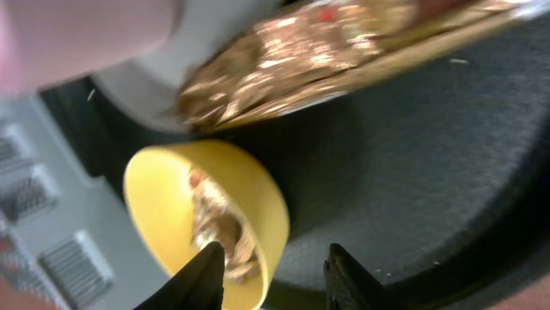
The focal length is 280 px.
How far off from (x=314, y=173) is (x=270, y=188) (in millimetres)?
28

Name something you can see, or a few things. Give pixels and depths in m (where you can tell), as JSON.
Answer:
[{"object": "round black tray", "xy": [412, 173], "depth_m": 0.135}, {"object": "yellow bowl", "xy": [267, 207], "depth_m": 0.156}, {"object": "gold foil wrapper", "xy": [344, 43]}]

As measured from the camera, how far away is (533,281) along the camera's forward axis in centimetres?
11.9

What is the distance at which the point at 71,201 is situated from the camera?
0.260 metres

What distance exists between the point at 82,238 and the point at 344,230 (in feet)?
0.806

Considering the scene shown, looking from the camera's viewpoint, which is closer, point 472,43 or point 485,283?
point 472,43

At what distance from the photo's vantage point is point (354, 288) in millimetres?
63

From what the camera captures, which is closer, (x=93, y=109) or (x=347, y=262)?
(x=347, y=262)

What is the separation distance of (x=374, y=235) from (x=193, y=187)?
12.4 centimetres

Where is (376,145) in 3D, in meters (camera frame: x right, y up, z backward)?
(0.053, 0.004, -0.141)

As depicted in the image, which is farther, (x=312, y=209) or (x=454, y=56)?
(x=312, y=209)

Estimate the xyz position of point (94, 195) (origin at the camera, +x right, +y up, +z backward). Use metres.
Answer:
(-0.176, -0.041, -0.274)

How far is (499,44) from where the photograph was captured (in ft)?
0.327

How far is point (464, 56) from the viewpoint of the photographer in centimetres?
10.7

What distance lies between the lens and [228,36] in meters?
0.161

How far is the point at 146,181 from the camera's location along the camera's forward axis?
19.1 centimetres

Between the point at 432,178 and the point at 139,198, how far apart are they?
0.597ft

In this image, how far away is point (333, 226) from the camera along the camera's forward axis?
0.176 m
